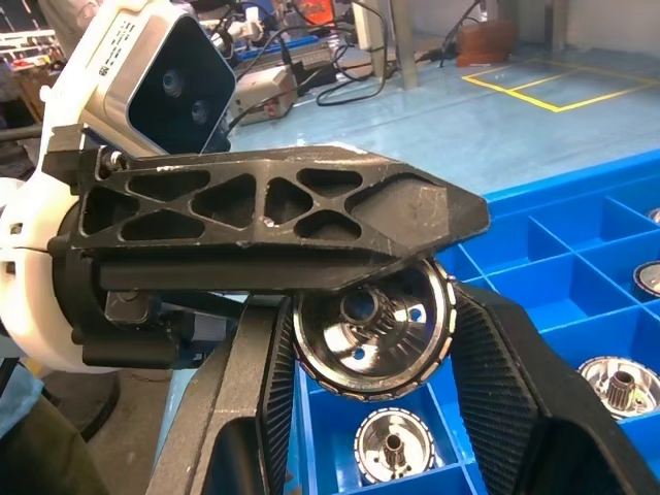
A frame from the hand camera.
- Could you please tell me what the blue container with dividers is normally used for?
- Sorting and storing parts
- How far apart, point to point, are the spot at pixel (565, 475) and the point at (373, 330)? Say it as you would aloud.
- four centimetres
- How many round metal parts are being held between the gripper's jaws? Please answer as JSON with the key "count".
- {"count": 1}
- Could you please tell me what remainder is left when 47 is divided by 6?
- The remainder is 5.
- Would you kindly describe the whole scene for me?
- A black gripper holds a shiny, round metal part above a blue tray divided into compartments, some of which hold similar metal parts. A white robot arm with a camera-like device attached is at the left. Behind them are a light blue floor with yellow markings and some cables and equipment.
